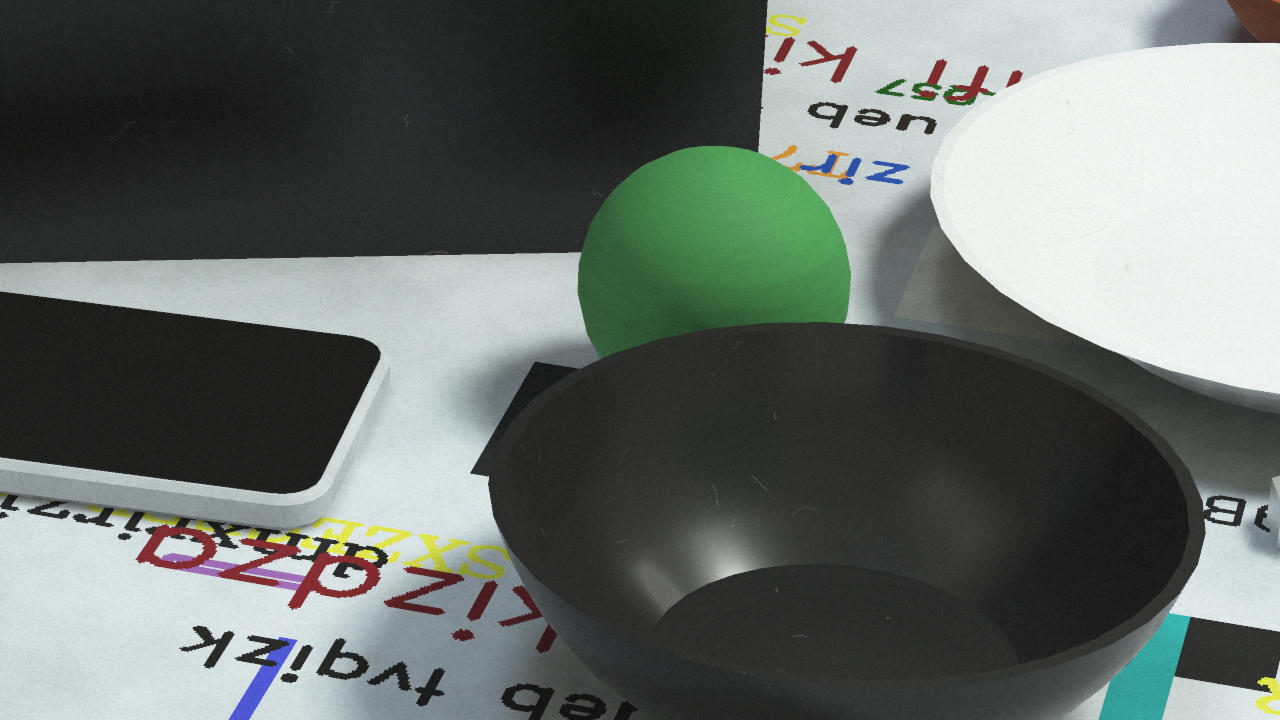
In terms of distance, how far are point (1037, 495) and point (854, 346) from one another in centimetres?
4.8

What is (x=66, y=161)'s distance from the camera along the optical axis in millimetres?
969

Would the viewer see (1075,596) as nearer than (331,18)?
Yes

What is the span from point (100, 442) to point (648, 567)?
4.66 inches

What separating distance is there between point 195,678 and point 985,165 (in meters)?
0.251

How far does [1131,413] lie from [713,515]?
8.4cm

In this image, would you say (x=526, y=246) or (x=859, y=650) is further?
(x=526, y=246)

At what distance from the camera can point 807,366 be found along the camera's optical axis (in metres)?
0.881

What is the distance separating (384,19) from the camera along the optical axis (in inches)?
37.87

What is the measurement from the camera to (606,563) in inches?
33.56

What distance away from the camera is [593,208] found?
99.0 cm

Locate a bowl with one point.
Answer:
[843, 526]

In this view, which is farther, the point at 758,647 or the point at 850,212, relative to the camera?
the point at 850,212

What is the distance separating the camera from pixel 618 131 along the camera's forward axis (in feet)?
3.222

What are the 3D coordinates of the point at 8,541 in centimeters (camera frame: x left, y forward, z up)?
(12.4, 87.7, -3.6)

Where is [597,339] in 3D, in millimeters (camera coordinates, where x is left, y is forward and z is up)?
(9, 916, 4)

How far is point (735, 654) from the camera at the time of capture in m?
0.845

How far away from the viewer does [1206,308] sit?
0.976 m
